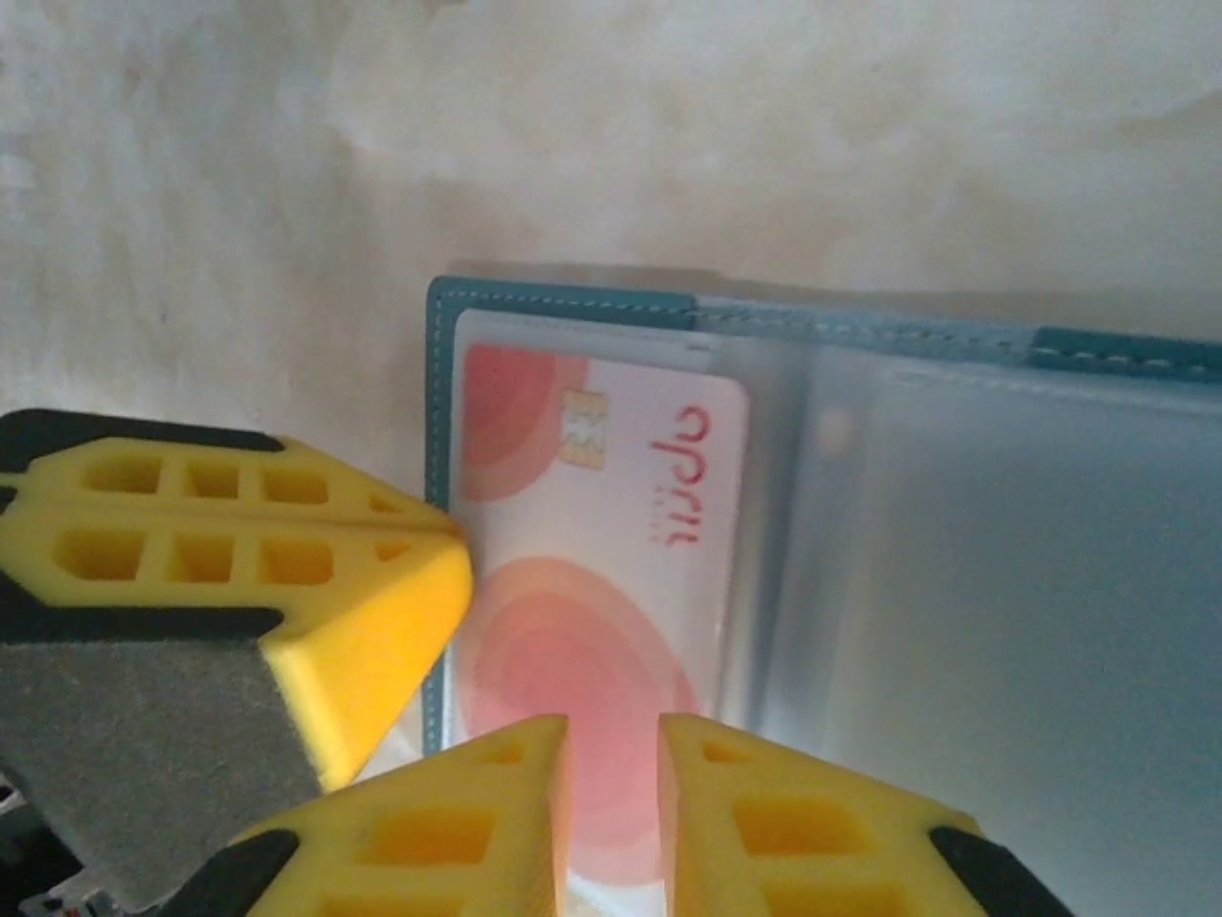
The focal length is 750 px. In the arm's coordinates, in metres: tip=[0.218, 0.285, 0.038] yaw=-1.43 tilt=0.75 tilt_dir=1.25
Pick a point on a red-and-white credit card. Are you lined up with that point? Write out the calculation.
Red-and-white credit card: pixel (573, 554)
Going straight down, the gripper lands at: (693, 701)
Offset right in the image ≈ -0.023 m
Offset up in the image ≈ 0.017 m
Image right, in the arm's axes = (cos(yaw), sin(yaw)) = (cos(-1.43), sin(-1.43)) = (0.140, -0.990)
Image up, in the arm's axes = (-sin(yaw), cos(yaw)) = (0.990, 0.140)
Move = offset right * image right + offset up * image up = -0.023 * (0.140, -0.990) + 0.017 * (0.990, 0.140) = (0.014, 0.025) m
Goal = tip + move = (0.218, 0.285) + (0.014, 0.025) = (0.232, 0.310) m
Length of the move = sqrt(0.014^2 + 0.025^2) = 0.029 m
Lined up (within 0.02 m)? 0.029 >= 0.02, so no
